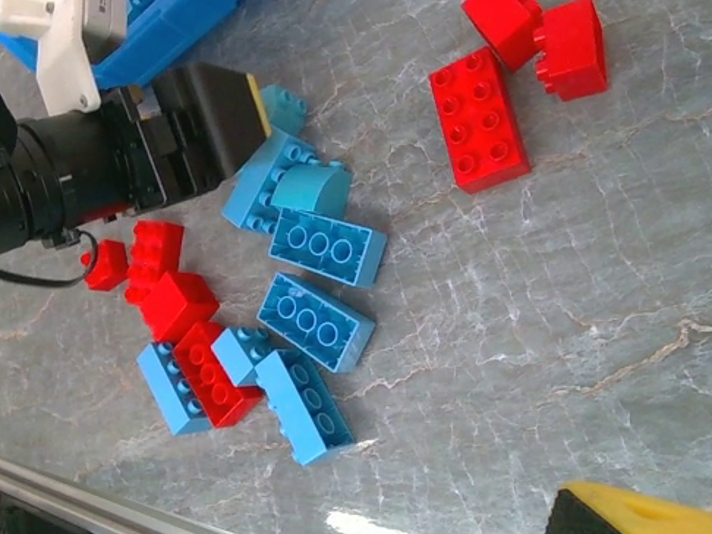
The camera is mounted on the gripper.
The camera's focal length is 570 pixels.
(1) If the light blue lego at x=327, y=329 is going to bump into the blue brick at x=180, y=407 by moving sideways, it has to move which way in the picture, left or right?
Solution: left
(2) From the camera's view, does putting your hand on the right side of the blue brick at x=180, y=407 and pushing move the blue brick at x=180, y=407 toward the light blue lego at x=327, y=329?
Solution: no
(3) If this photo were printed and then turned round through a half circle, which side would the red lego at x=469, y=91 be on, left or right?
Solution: left
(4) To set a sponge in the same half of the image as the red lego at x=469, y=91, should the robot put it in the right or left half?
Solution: right
